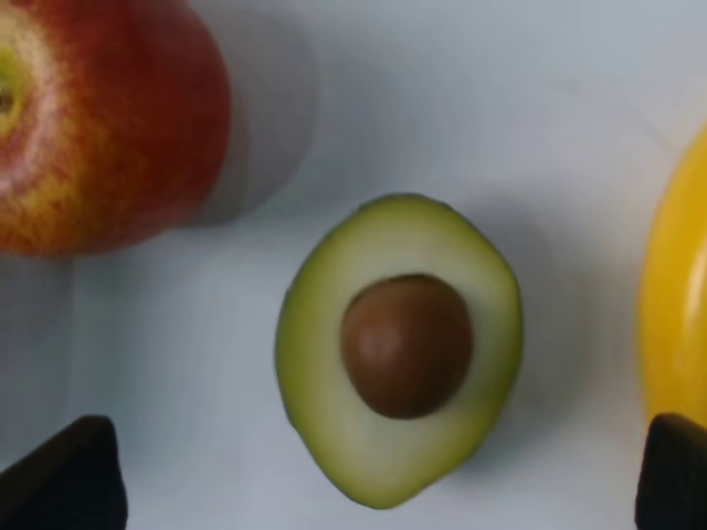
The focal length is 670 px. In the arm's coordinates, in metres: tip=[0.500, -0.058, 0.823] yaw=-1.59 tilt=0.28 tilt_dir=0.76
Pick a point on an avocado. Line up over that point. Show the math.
Avocado: at (403, 353)
Spot straight below the gripper: (396, 355)
Gap right in the picture ≈ 0.002 m
Gap up in the picture ≈ 0.001 m
Picture right, in the arm's axes = (cos(yaw), sin(yaw)) = (cos(-1.59), sin(-1.59)) = (-0.019, -1.000)
Picture up, in the arm's axes = (-sin(yaw), cos(yaw)) = (1.000, -0.019)
Move = gap right × picture right + gap up × picture up = 0.002 × (-0.019, -1.000) + 0.001 × (1.000, -0.019) = (0.001, -0.002) m
Goal = tip + move = (0.500, -0.058) + (0.001, -0.002) = (0.501, -0.060) m
Distance to move = √(0.001² + (-0.002)²) = 0.002 m
Lined up to begin with (within 0.02 m)? 0.002 < 0.02, so yes
